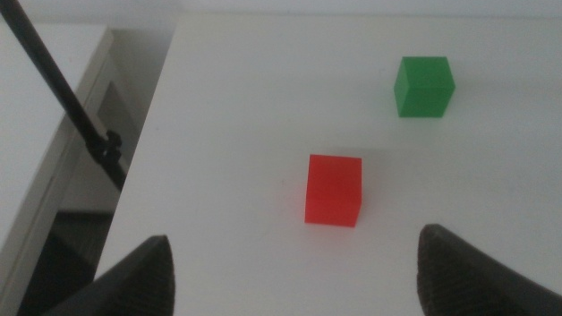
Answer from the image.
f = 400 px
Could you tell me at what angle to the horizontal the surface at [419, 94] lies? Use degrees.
~89 deg.

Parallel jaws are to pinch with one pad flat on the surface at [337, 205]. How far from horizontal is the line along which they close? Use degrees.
~2 deg.

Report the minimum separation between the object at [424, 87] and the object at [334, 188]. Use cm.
~10.8 cm.

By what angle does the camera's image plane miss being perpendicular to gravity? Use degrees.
~35 deg.

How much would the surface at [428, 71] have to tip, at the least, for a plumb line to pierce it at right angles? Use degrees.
~1 deg.

